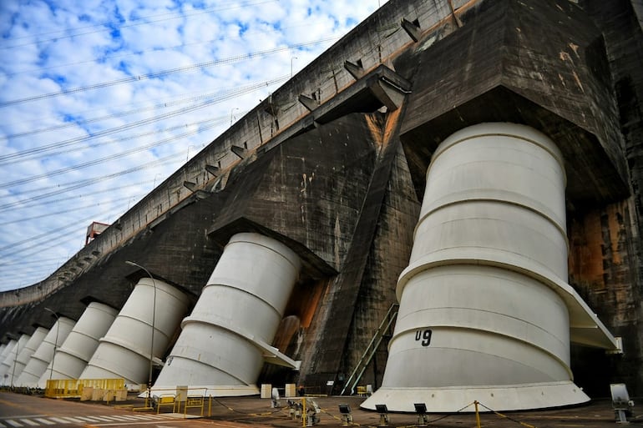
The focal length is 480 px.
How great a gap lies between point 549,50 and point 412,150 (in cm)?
538

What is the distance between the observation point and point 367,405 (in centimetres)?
1327

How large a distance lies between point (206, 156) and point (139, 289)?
19.5 meters

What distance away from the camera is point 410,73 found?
29203 millimetres

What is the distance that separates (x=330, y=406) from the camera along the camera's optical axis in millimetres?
15125

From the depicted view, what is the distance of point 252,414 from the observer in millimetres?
13773

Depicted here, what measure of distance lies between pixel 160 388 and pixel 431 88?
1665cm

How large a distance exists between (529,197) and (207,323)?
48.2 ft

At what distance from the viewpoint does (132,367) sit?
1188 inches

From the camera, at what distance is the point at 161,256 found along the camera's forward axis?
3102 centimetres

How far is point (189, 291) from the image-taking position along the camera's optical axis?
3100 centimetres

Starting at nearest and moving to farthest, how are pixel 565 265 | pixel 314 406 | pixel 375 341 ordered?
pixel 314 406
pixel 565 265
pixel 375 341

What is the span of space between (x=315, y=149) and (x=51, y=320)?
127 feet

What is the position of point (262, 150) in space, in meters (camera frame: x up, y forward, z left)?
(5.20, 39.31, 4.82)

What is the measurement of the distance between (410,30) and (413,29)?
1.32 ft

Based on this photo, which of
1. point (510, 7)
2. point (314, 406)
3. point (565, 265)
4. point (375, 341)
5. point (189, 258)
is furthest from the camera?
point (189, 258)

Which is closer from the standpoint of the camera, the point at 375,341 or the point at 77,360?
the point at 375,341

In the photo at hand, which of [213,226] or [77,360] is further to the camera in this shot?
[77,360]

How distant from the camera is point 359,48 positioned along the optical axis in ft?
110

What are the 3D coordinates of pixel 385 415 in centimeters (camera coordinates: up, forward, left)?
(-407, 971, -129)

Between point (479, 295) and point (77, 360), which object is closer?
point (479, 295)

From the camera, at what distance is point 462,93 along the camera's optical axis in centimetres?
1505

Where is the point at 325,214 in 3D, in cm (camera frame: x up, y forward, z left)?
(-4, 2494, -20)
